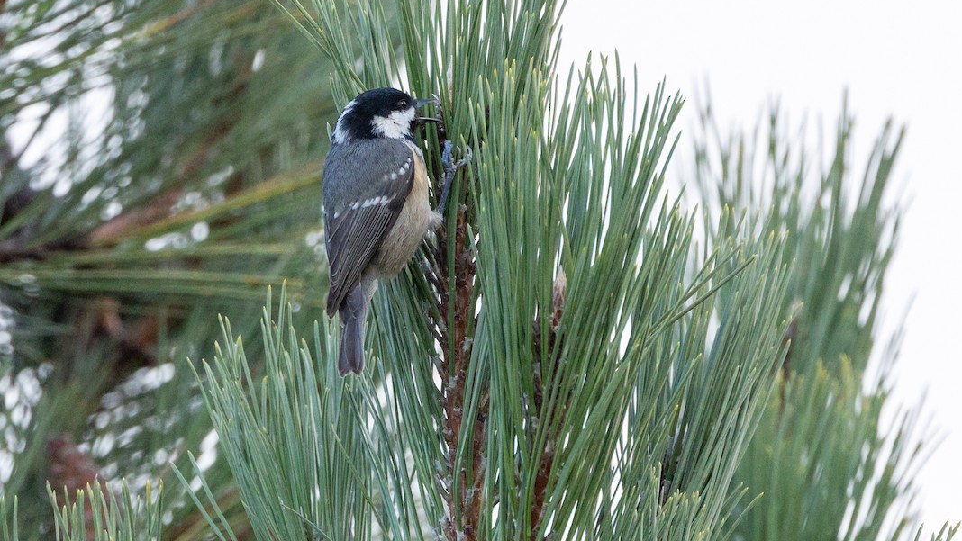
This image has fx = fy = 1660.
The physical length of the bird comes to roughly 0.117 metres.
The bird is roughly 0.048 metres across.
